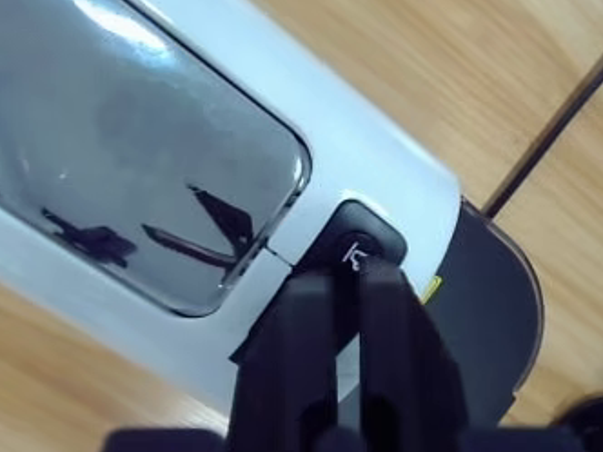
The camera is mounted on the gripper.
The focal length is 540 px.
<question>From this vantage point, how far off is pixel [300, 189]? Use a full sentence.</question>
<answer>Pixel [300, 189] appears at a camera distance of 0.124 m.</answer>
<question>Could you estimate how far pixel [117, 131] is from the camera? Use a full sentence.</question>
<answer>The camera is separated from pixel [117, 131] by 0.120 m.</answer>
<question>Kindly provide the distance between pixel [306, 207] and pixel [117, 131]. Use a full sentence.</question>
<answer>Taking depth into account, pixel [306, 207] and pixel [117, 131] are 0.043 m apart.</answer>
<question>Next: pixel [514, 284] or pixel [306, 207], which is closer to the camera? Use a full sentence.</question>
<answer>Between pixel [514, 284] and pixel [306, 207], the one that comes first in depth is pixel [306, 207].</answer>
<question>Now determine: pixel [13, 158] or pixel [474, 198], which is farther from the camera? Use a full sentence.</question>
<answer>In this photo, of pixel [13, 158] and pixel [474, 198], the more distant one is pixel [474, 198].</answer>
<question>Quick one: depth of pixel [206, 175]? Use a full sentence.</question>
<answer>From where the picture was taken, pixel [206, 175] is about 0.122 m away.</answer>
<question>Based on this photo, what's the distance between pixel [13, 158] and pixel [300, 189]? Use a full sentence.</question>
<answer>Taking depth into account, pixel [13, 158] and pixel [300, 189] are 0.060 m apart.</answer>
